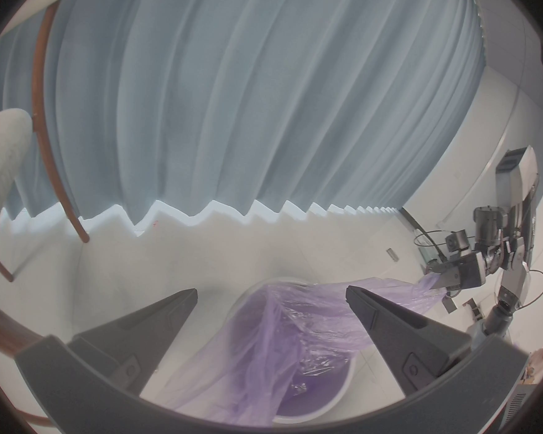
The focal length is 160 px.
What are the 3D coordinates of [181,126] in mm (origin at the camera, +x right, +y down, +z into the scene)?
(-234, -234, 349)

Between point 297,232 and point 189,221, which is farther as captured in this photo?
point 297,232

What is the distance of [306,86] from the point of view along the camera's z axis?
0.443 metres

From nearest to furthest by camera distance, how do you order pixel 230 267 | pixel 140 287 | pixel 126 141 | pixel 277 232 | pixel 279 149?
pixel 126 141, pixel 140 287, pixel 230 267, pixel 279 149, pixel 277 232

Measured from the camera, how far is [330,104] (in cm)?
45.4

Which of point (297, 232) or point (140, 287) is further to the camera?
point (297, 232)

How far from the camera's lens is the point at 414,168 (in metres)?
1.167

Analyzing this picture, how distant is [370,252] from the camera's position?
892 millimetres

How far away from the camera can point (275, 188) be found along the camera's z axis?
27.24 inches

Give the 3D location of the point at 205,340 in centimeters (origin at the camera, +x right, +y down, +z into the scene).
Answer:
(-16.0, 30.7, 32.1)

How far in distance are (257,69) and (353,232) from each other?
0.994 metres

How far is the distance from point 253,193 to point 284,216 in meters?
0.265

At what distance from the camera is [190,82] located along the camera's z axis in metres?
0.270

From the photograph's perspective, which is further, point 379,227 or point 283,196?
point 379,227

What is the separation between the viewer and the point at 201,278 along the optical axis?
1.416 ft

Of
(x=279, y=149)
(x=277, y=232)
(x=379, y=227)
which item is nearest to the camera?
(x=279, y=149)

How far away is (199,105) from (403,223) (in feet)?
7.506

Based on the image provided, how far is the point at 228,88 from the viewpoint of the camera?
1.049ft

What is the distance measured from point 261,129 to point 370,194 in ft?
3.615

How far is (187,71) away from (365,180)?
109.0 cm

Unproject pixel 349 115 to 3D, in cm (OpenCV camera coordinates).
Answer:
(31.9, -41.2, 54.5)

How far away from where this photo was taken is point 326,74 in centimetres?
40.2

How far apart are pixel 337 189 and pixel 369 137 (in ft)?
1.142
